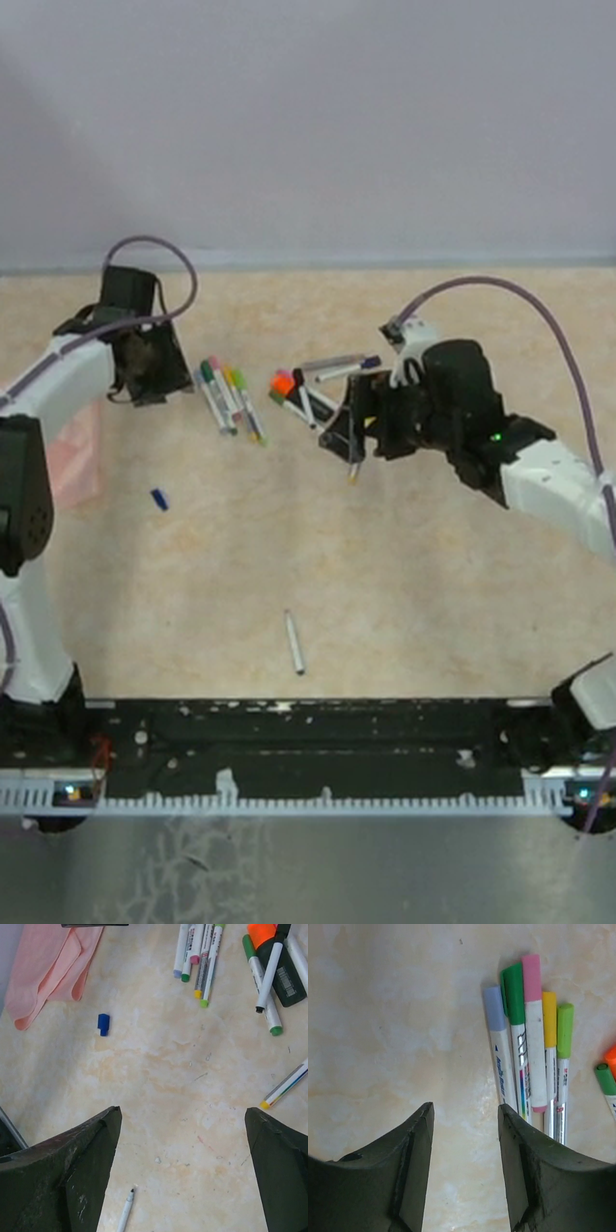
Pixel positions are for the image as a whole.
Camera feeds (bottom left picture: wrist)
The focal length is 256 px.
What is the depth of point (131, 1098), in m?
0.357
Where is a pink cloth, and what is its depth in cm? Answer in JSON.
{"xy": [47, 965], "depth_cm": 48.3}
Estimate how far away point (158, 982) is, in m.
0.354
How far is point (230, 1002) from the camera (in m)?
0.299
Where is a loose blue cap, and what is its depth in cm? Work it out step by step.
Position in the image: (104, 1024)
Edge pixels: (104, 1014), (104, 1036)
Size in the image = 1036 - 1014 = 22 px
Real size ≈ 3.3 cm
Depth = focal length × real size / size in the image = 256 × 3.3 / 22 = 38.4 cm
